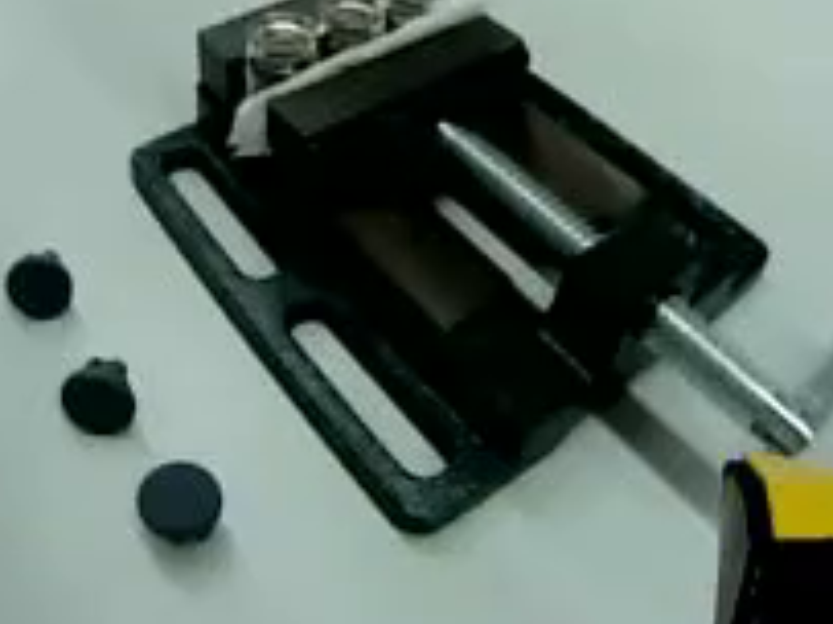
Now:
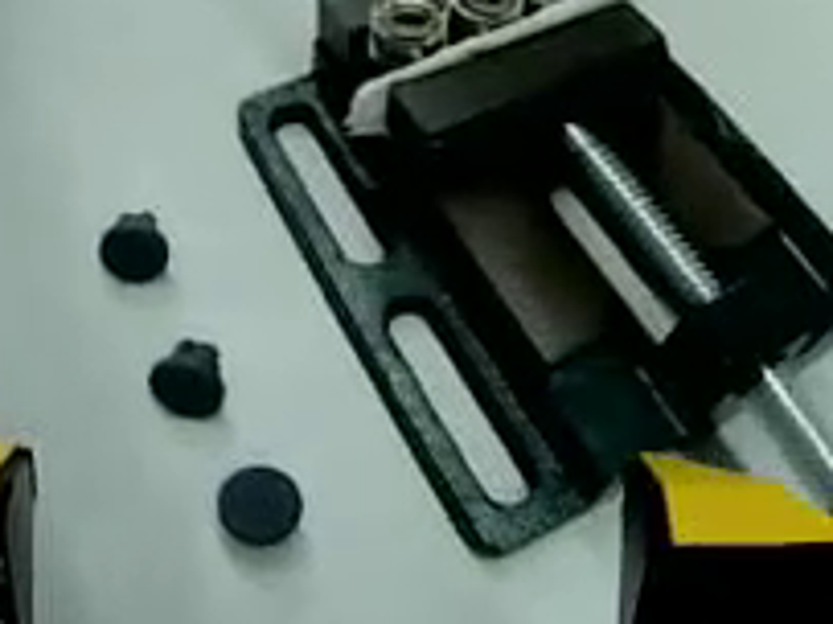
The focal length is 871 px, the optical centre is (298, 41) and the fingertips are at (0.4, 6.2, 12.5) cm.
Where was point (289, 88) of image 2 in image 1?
[178, 135]
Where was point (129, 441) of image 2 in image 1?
[41, 459]
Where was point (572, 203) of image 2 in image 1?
[454, 207]
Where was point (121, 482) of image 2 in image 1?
[34, 497]
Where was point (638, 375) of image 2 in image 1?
[541, 337]
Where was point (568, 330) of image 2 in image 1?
[460, 300]
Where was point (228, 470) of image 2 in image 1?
[145, 472]
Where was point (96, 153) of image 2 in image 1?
out of view
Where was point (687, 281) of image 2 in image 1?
[569, 240]
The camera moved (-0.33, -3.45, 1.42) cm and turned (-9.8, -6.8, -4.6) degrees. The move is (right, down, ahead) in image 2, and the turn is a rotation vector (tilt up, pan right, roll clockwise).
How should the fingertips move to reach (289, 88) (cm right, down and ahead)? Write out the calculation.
Match in image 1: (178, 135)
Lens distortion: small
Corrected for the turn = (178, 135) rotated by (9.8, 6.8, 4.6) degrees = (281, -20)
Shift in y = -20 - 88 = -108 px
Pixels from centre = -20 - 41 = -61 px
Depth = (focal length * move down - pixels from centre * move ahead) / shift = (871 * (-3.45) - (-61) * 1.42) / (-108) = (-3004.95 - (-86.62)) / (-108) = -2918.33 / (-108) = 27.0 cm
Right of the camera = (x - centre x) * depth / focal length = (289 - 298) * 27.0 / 871 = -0.3 cm
Down from the camera = (y - centre y) * depth / focal length = (88 - 41) * 27.0 / 871 = 1.5 cm
From the fingertips = (right, down, depth) - fingertips = (-0.3, 1.5, 27.0) - (0.4, 6.2, 12.5) = (-0.7, -4.7, 14.5) cm
If I closed now, would that point be between the fingertips? no
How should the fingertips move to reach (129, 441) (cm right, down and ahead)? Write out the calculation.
Match in image 1: (41, 459)
Lens distortion: noticeable, but triangulation still works here
Corrected for the turn = (41, 459) rotated by (9.8, 6.8, 4.6) degrees = (138, 264)
Shift in y = 264 - 441 = -177 px
Pixels from centre = 264 - 41 = 223 px
Depth = (focal length * move down - pixels from centre * move ahead) / shift = (871 * (-3.45) - 223 * 1.42) / (-177) = (-3004.95 - 316.66) / (-177) = -3321.61 / (-177) = 18.8 cm
Right of the camera: about -4.0 cm
Down from the camera: about 9.4 cm
From the fingertips = (right, down, depth) - fingertips = (-4.0, 9.4, 18.8) - (0.4, 6.2, 12.5) = (-4.4, 3.2, 6.3) cm
If I closed now, would that point be between the fingertips? no
